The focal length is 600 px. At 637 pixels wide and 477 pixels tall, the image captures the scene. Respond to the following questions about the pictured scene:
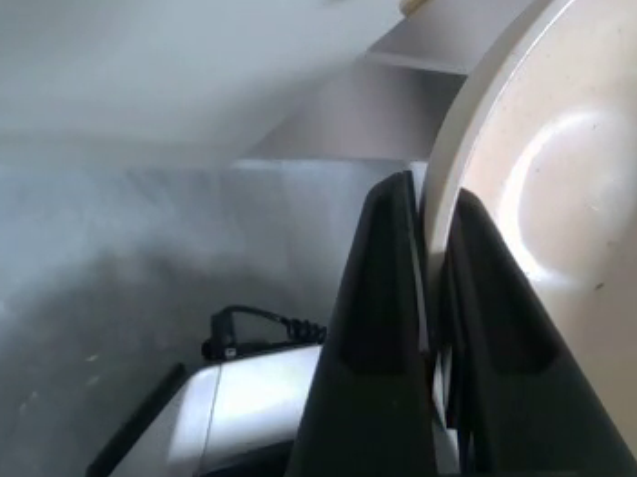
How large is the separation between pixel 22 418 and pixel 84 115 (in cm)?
40.4

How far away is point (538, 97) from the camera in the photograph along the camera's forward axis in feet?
0.458

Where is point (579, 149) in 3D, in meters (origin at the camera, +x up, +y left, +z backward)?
(0.024, -0.071, -0.154)

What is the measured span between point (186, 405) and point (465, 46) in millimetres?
420

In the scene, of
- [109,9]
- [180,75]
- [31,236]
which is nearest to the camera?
[109,9]

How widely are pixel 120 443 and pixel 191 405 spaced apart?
0.240 feet

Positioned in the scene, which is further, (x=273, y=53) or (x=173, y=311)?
(x=173, y=311)

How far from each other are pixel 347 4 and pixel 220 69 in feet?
0.399

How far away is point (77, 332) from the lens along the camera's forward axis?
2.452ft

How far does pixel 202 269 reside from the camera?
0.823m

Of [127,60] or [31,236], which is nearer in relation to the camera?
[127,60]

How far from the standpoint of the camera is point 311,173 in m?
0.900

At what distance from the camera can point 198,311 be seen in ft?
2.668

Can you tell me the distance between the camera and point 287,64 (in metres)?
0.447

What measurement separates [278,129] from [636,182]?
60.7cm

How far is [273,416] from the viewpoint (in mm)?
576

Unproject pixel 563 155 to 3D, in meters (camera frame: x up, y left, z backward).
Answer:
(0.023, -0.067, -0.153)

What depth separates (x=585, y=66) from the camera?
0.453ft

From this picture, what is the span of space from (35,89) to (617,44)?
0.411 m

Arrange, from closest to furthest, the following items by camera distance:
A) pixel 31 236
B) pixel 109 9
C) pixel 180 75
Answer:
pixel 109 9 → pixel 180 75 → pixel 31 236

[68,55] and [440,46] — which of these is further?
[440,46]

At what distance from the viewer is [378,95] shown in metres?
0.814

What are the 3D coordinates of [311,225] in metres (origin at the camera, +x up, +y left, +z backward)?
(0.020, 0.007, -0.897)
